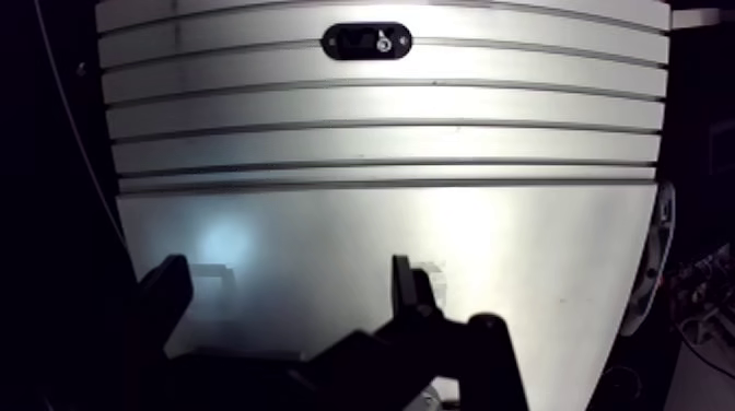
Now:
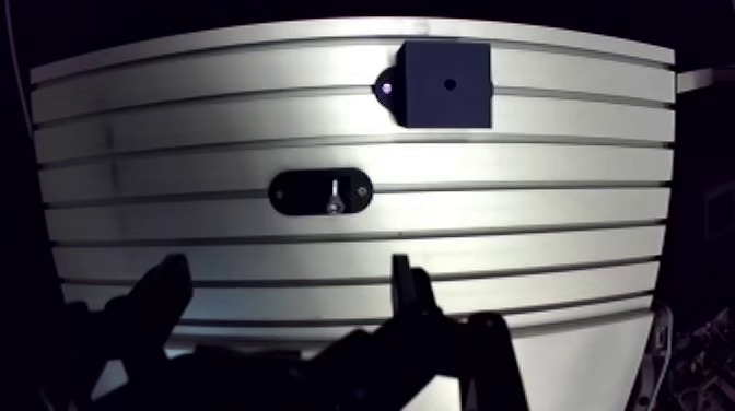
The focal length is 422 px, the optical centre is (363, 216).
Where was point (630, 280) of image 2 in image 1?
[635, 149]
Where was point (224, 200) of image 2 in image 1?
[281, 50]
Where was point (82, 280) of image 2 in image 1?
[134, 137]
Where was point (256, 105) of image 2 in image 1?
out of view
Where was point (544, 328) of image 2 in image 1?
[560, 182]
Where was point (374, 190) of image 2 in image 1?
[413, 42]
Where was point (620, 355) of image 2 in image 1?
[629, 221]
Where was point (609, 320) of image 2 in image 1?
[618, 184]
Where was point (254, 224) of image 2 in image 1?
[307, 70]
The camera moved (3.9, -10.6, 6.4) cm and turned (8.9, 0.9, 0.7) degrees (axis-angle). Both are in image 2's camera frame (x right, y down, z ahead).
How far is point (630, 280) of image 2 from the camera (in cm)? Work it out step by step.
Match in image 1: (635, 149)
Lens distortion: too large to triangulate
Estimated depth ≈ 46.2 cm
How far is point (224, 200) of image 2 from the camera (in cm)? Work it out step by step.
Match in image 1: (281, 50)
Lens distortion: too large to triangulate
Estimated depth ≈ 42.1 cm
